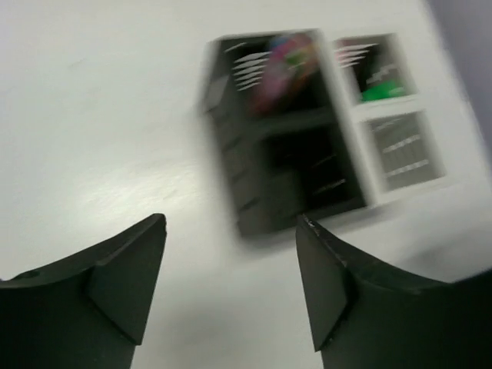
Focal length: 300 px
Projected onto the approach axis, the distance from the fingertips to the black holder near (289, 168) comes to 18.2 centimeters.
For alignment with the black holder near (289, 168), the direction of travel is right.
